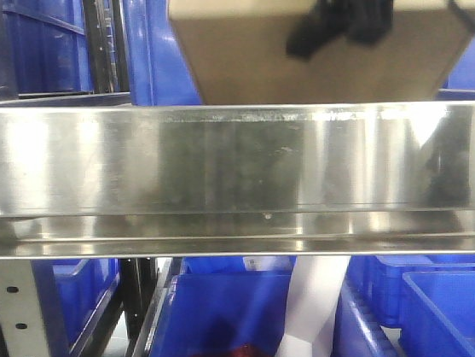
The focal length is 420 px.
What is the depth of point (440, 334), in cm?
75.1
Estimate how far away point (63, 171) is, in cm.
26.7
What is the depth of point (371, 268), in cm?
104.1
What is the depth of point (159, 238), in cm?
31.0
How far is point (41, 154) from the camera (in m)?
0.264
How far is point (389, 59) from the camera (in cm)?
34.9
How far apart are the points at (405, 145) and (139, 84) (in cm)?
35.8
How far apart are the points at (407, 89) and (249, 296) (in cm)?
59.2
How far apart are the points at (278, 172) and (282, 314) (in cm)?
68.6
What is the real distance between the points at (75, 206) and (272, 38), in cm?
20.0
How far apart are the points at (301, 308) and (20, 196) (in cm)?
69.3
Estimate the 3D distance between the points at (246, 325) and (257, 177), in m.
0.687
